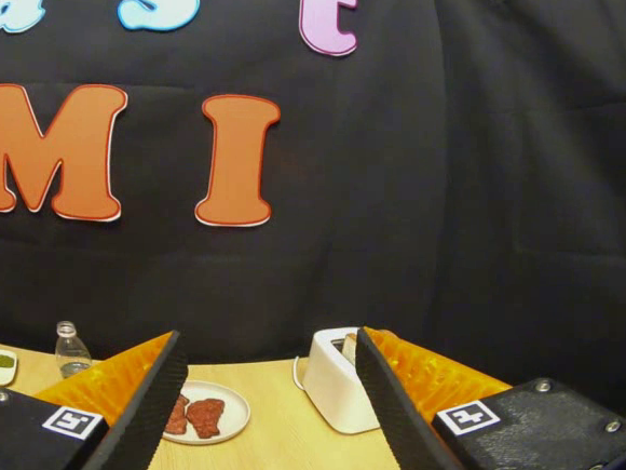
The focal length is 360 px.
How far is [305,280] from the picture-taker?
82.7 centimetres

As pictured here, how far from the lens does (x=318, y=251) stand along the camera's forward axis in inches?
32.38

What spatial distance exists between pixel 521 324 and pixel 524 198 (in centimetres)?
33.8

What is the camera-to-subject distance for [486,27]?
0.728m

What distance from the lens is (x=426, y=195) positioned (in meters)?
0.921

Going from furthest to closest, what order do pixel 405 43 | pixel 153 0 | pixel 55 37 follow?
pixel 405 43, pixel 153 0, pixel 55 37

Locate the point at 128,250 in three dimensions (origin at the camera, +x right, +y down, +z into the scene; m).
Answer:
(-0.377, 0.048, 0.646)

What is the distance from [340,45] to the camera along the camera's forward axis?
740 mm

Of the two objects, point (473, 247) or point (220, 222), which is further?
point (473, 247)

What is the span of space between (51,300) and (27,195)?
0.274m

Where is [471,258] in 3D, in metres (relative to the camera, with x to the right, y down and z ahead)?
(0.417, 0.084, 0.848)

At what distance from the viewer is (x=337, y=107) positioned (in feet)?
2.510

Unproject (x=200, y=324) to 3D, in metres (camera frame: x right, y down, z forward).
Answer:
(-0.250, 0.242, 0.746)

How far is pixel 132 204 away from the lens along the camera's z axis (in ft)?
2.058

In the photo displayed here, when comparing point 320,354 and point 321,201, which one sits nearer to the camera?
point 320,354

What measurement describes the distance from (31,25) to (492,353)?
1.396m

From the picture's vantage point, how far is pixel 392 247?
0.908 m

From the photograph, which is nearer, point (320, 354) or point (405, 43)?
point (320, 354)

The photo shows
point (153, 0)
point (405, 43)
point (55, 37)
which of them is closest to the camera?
point (55, 37)

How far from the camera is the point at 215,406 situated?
0.541 m

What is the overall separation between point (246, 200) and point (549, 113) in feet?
2.460

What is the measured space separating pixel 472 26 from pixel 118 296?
124.1 centimetres

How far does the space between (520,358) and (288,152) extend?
0.795m
